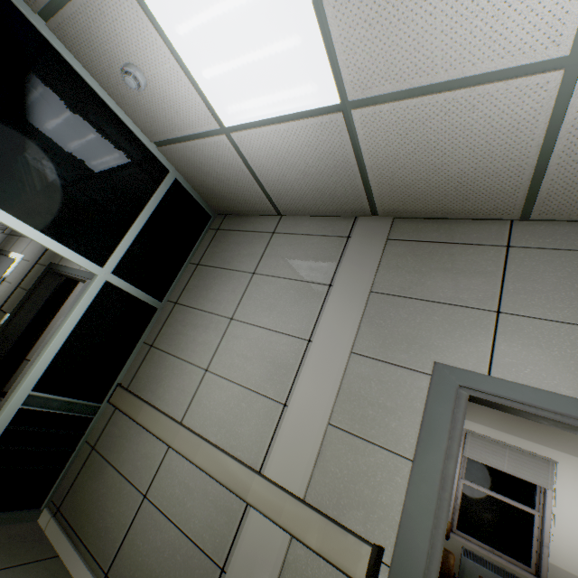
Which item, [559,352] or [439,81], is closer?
[439,81]

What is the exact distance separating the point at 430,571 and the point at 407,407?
718 millimetres

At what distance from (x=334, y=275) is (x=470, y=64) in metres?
1.47

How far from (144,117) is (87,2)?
0.77 meters

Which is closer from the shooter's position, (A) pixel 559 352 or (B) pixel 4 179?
(A) pixel 559 352

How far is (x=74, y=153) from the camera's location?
228 centimetres

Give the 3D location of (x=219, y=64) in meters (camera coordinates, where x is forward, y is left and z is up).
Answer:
(1.78, 0.42, 1.38)

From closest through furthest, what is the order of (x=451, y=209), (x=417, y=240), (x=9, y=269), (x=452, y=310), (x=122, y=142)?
(x=452, y=310) → (x=451, y=209) → (x=417, y=240) → (x=122, y=142) → (x=9, y=269)

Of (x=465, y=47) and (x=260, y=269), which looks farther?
(x=260, y=269)

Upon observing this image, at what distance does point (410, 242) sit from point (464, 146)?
2.45 ft

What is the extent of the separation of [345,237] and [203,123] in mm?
1463

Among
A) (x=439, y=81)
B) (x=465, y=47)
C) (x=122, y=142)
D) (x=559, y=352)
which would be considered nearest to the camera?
(x=465, y=47)

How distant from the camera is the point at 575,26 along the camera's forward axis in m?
1.09

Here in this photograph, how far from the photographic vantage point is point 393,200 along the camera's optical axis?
2.22 metres

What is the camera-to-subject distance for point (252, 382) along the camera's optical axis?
2225 mm

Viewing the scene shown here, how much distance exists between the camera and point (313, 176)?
7.61 ft

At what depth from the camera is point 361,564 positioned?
4.69 ft

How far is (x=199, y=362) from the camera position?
254 cm

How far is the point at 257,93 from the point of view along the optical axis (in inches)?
73.0

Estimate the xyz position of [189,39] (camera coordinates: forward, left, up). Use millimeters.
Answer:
(1709, 590, 1477)

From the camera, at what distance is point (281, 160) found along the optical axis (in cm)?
230

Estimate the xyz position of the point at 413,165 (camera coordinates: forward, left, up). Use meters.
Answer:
(1.89, -0.81, 0.81)

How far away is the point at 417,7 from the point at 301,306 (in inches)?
71.5
